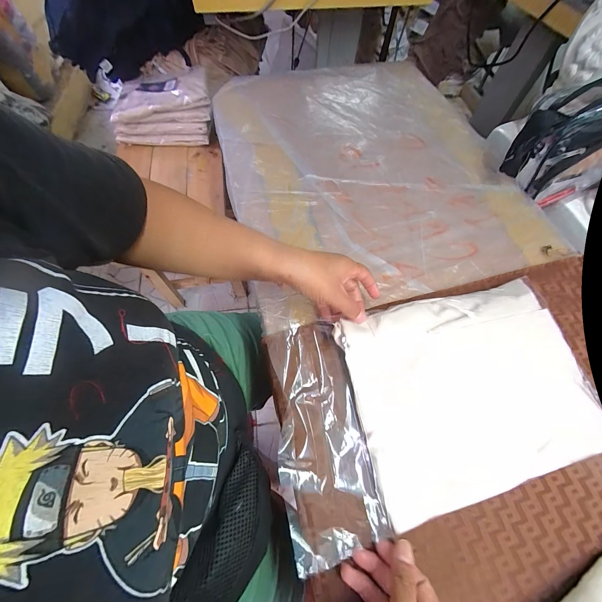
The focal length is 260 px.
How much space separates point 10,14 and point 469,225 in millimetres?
1846

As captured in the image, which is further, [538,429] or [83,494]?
[538,429]

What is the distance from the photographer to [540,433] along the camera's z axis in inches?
11.38

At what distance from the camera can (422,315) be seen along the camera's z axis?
32.0 cm

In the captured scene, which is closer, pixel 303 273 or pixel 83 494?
pixel 83 494

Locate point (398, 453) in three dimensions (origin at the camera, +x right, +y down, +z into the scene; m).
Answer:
(0.102, 0.159, 0.277)

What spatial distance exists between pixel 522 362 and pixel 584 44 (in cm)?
50.3

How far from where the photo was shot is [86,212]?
0.17 m

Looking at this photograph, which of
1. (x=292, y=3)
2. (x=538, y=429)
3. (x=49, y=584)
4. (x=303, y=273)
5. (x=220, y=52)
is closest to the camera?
(x=49, y=584)

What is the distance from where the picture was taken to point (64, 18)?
660mm

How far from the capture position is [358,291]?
0.33 meters

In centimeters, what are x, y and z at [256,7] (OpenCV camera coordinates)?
(-9.2, -60.4, 54.5)

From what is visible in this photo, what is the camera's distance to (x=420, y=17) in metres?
0.87

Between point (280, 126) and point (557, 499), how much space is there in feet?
2.21

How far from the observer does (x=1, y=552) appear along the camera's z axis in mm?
111

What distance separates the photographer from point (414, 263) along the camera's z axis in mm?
391

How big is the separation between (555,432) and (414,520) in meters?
0.19

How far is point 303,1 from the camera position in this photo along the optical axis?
22.34 inches

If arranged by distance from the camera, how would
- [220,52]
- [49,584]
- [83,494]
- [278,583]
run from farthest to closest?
[220,52] → [278,583] → [83,494] → [49,584]

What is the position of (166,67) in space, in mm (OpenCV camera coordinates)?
(-400, -695, 787)

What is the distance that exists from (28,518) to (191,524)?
148 mm

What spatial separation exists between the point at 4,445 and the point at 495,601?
39.2 cm

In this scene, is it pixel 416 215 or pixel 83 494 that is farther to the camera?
pixel 416 215
